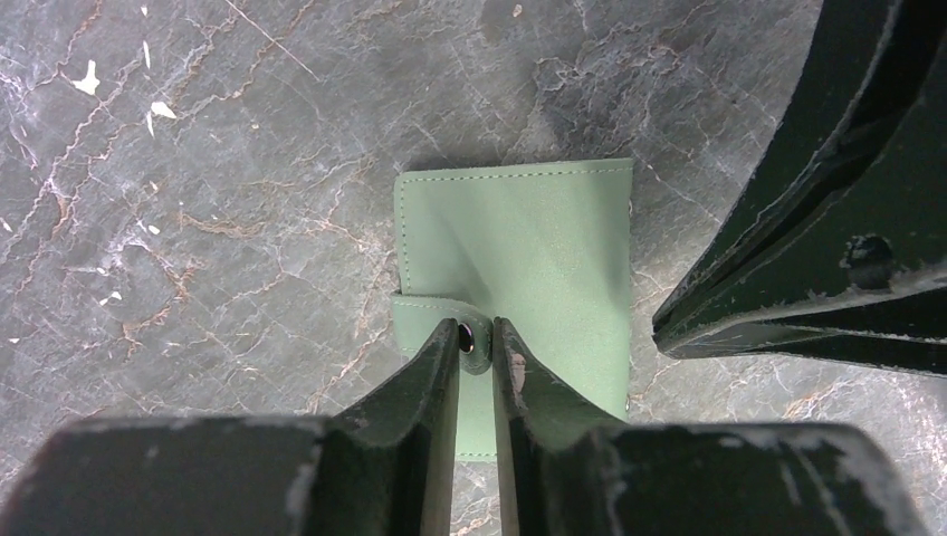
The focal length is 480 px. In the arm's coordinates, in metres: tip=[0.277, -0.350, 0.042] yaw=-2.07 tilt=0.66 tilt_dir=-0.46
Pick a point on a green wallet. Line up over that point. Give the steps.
Green wallet: at (514, 235)
Where the gripper would land: (475, 324)
Gap right in the image ≈ 0.012 m
Gap up in the image ≈ 0.027 m
Image right, in the arm's axes = (cos(yaw), sin(yaw)) = (cos(-2.07), sin(-2.07)) = (-0.479, -0.878)
Image up, in the arm's axes = (-sin(yaw), cos(yaw)) = (0.878, -0.479)
Move = gap right × image right + gap up × image up = 0.012 × (-0.479, -0.878) + 0.027 × (0.878, -0.479) = (0.018, -0.023) m
New position = tip + move = (0.277, -0.350) + (0.018, -0.023) = (0.295, -0.373) m
Length of the move = √(0.018² + (-0.023)²) = 0.029 m
Lined up before the move (within 0.02 m)? 0.029 ≥ 0.02, so no
